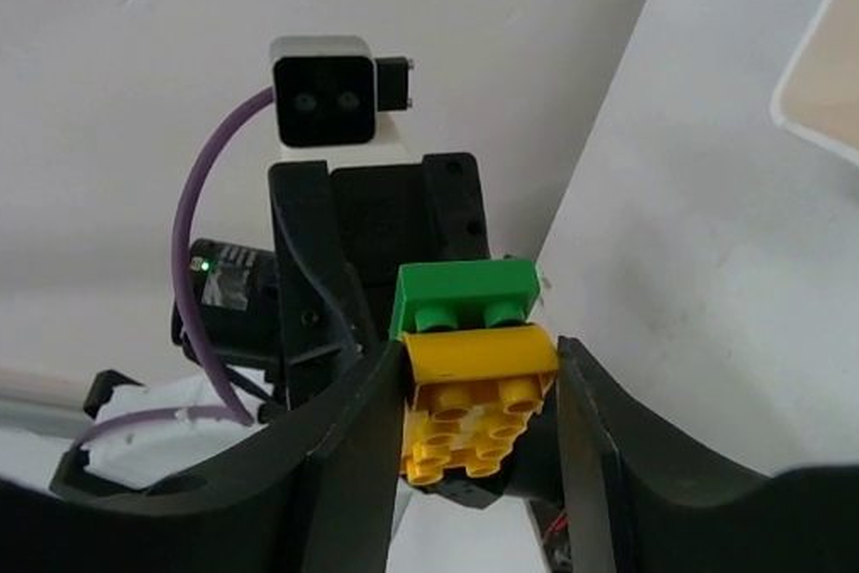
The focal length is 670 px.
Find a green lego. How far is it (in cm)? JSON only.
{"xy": [490, 294], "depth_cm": 15.1}
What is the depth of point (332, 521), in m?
0.08
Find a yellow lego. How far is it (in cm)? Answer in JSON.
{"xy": [482, 380], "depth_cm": 14.4}
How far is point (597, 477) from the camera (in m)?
0.08
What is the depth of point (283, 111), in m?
0.28
